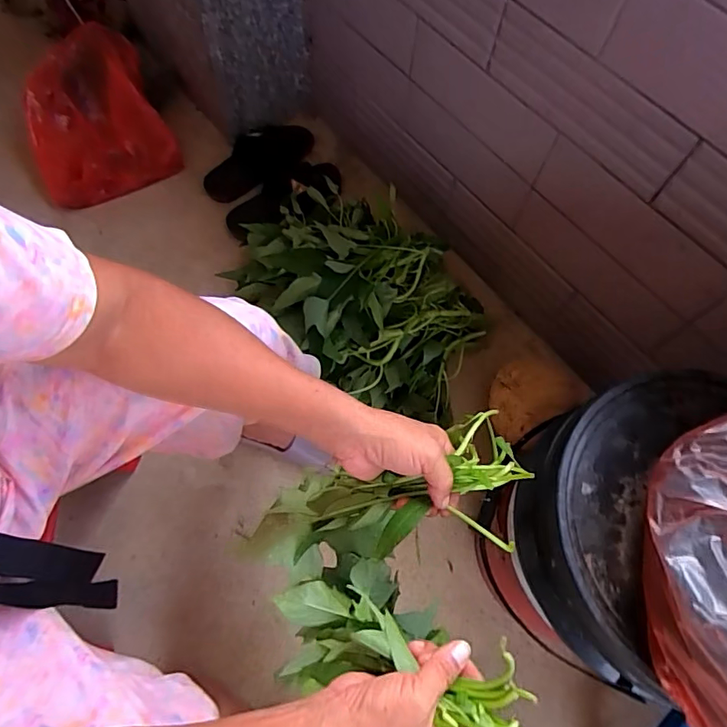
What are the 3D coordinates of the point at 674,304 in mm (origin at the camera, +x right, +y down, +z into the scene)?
(429, -81, 681)

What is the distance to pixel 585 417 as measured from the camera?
19.31 inches

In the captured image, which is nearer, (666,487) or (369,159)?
(666,487)

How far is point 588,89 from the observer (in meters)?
0.595

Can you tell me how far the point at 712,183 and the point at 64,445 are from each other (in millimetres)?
717

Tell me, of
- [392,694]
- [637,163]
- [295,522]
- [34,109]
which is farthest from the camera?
[34,109]

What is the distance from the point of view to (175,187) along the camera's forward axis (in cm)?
104.4

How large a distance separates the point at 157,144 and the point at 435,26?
23.77 inches

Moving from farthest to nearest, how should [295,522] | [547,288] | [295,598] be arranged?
[547,288], [295,522], [295,598]

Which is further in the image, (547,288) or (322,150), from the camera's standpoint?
(322,150)

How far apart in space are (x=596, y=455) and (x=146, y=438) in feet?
1.408

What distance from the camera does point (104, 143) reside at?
3.300 ft

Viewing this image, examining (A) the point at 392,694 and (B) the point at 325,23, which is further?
(B) the point at 325,23

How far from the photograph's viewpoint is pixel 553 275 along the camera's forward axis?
2.752ft

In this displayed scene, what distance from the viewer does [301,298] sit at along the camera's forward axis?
31.58 inches

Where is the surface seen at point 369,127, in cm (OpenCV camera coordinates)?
(1.2, -50.5, 105.6)

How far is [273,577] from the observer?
76.8cm

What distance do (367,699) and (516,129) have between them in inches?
29.02

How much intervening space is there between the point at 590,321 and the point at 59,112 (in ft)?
3.478

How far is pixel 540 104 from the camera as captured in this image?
2.187 ft

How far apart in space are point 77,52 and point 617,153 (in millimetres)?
979

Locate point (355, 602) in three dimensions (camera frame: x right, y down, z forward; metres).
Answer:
(-0.007, 0.204, 0.421)

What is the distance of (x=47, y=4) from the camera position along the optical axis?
3.891 feet
